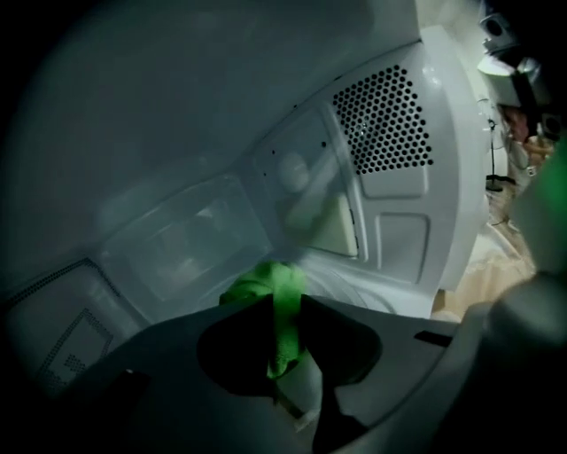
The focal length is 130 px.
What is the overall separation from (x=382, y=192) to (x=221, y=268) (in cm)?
25.9

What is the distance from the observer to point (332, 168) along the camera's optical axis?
0.102 metres

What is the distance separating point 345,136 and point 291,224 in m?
0.133

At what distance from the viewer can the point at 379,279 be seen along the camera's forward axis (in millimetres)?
118

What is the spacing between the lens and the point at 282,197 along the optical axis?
0.177 metres

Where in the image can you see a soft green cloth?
(263, 285)

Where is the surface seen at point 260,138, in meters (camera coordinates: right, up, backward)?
(-0.028, 0.103, -0.139)

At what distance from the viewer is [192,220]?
0.197 meters

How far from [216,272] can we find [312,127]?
0.843 ft

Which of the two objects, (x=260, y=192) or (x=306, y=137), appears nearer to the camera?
(x=306, y=137)

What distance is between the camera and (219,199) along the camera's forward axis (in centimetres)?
22.0

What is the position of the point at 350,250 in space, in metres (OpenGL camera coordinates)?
(0.070, -0.025, -0.133)

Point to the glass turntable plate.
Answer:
(337, 289)

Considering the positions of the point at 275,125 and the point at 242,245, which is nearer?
the point at 275,125

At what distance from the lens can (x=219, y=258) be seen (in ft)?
0.747

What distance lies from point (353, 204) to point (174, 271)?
0.892 ft

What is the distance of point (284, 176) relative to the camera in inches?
5.94

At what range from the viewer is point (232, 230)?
24.0 centimetres

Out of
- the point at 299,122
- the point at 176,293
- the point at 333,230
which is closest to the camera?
the point at 299,122
